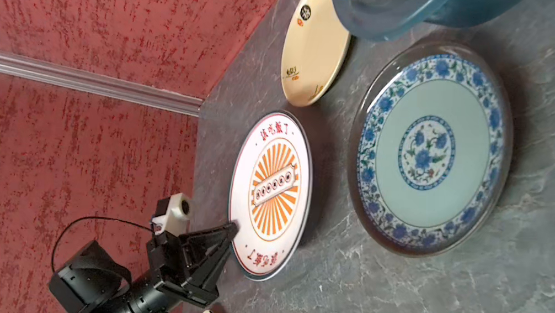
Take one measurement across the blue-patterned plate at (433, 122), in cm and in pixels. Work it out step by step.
Actual size ≈ 14.6 cm
Edges: (419, 254), (441, 42)
Size in pixels = √((441 − 419)² + (254 − 42)²) = 213 px
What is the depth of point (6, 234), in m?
0.753
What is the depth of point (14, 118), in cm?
82.0
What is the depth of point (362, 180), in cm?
33.6
